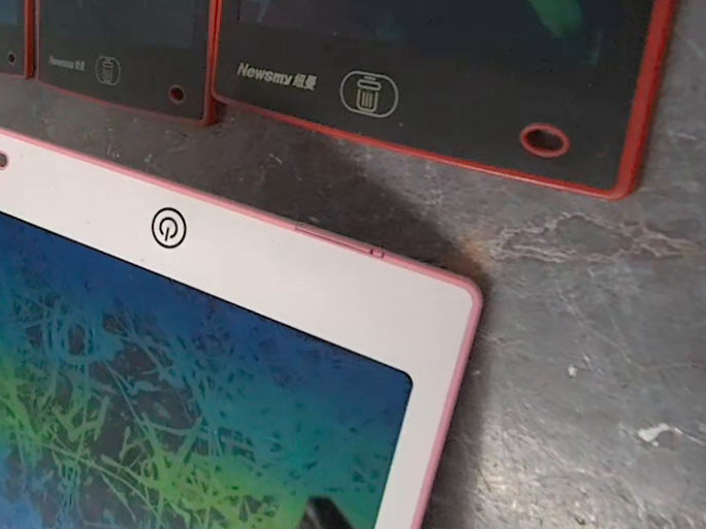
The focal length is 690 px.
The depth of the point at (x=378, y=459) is 8.4 inches.
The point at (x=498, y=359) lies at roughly 8.5 inches from the camera.
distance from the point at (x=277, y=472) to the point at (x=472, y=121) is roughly 4.4 inches
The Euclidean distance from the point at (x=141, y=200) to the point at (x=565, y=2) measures 5.1 inches.
